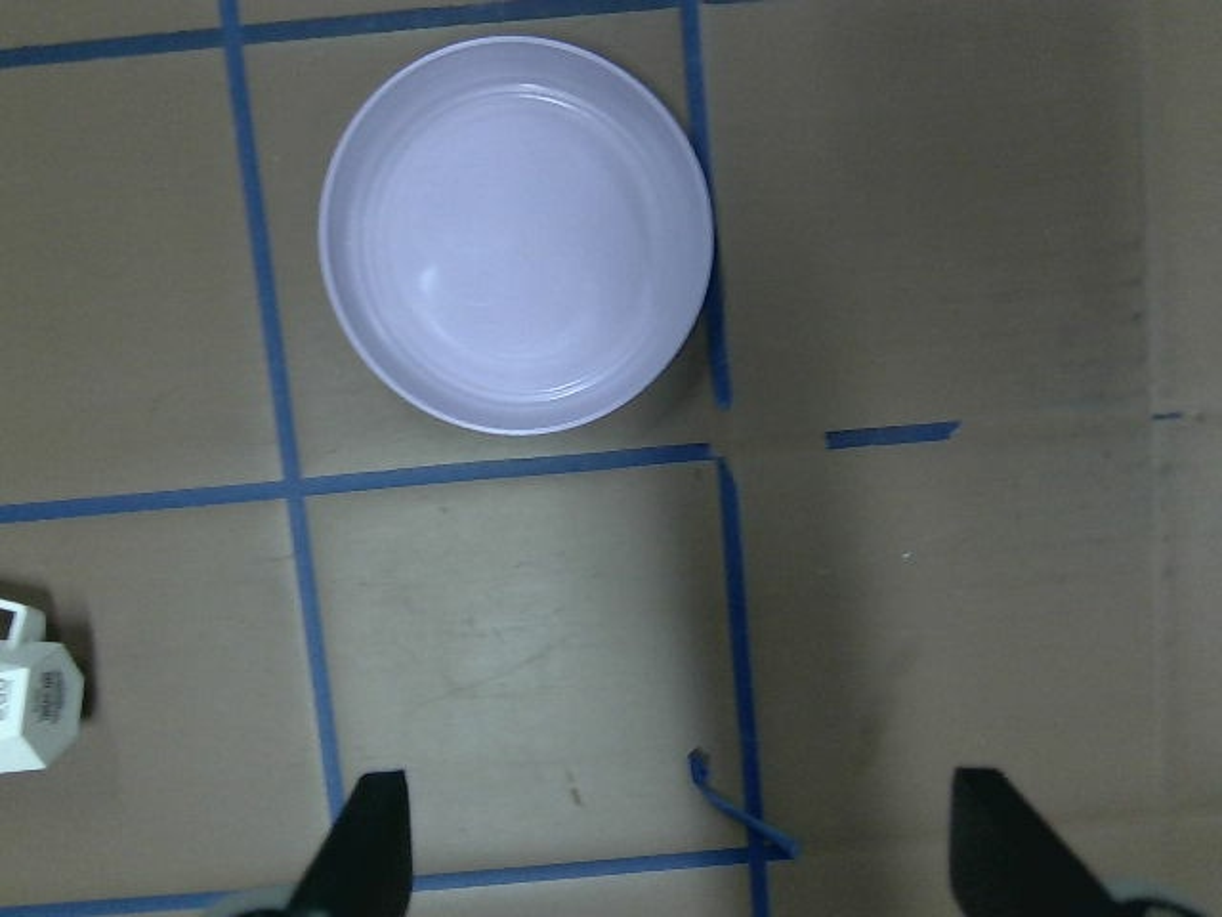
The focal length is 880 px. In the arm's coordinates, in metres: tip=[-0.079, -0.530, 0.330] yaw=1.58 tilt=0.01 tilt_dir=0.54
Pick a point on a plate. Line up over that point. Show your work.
Plate: pixel (516, 218)
Where the gripper would land: (636, 497)
Offset right in the picture ≈ -0.063 m
Offset up in the picture ≈ 0.153 m
Picture right, in the arm's axes = (cos(yaw), sin(yaw)) = (cos(1.58), sin(1.58)) = (-0.009, 1.000)
Picture up, in the arm's axes = (-sin(yaw), cos(yaw)) = (-1.000, -0.009)
Move = offset right × picture right + offset up × picture up = -0.063 × (-0.009, 1.000) + 0.153 × (-1.000, -0.009) = (-0.152, -0.064) m
Target = tip + move = (-0.079, -0.530) + (-0.152, -0.064) = (-0.231, -0.594) m
Length of the move = √((-0.152)² + (-0.064)²) = 0.165 m
Lined up to begin with (within 0.02 m)? 0.165 ≥ 0.02, so no
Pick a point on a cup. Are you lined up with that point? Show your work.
Cup: pixel (41, 677)
Where the gripper would land: (636, 497)
Offset right in the picture ≈ -0.316 m
Offset up in the picture ≈ -0.085 m
Picture right, in the arm's axes = (cos(yaw), sin(yaw)) = (cos(1.58), sin(1.58)) = (-0.009, 1.000)
Picture up, in the arm's axes = (-sin(yaw), cos(yaw)) = (-1.000, -0.009)
Move = offset right × picture right + offset up × picture up = -0.316 × (-0.009, 1.000) + (-0.085) × (-1.000, -0.009) = (0.088, -0.315) m
Target = tip + move = (-0.079, -0.530) + (0.088, -0.315) = (0.009, -0.845) m
Length of the move = √(0.088² + (-0.315)²) = 0.327 m
Lined up (within 0.02 m)? 0.327 ≥ 0.02, so no
